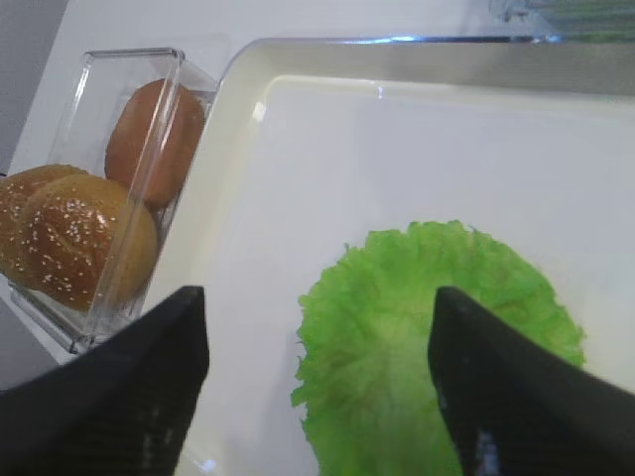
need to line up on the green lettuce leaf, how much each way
right: 0.8 inches; down: 2.9 inches
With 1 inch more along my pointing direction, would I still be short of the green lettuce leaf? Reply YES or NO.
YES
